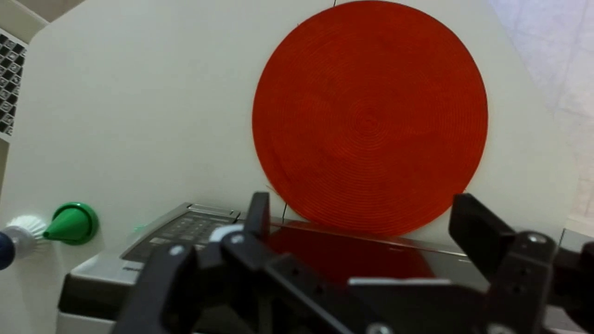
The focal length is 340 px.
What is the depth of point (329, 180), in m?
0.542
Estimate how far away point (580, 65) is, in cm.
125.9
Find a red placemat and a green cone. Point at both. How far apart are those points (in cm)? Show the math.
Red placemat: pixel (370, 115), depth ≈ 53.6 cm
Green cone: pixel (73, 228), depth ≈ 51.2 cm
Offset across the image ≈ 48.3 cm
Depth offset = 53.6 − 51.2 = 2.4 cm
Distance = √(offset across the image² + depth offset²) = √(48.3² + 2.4²) = 48.4 cm
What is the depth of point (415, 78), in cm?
53.3
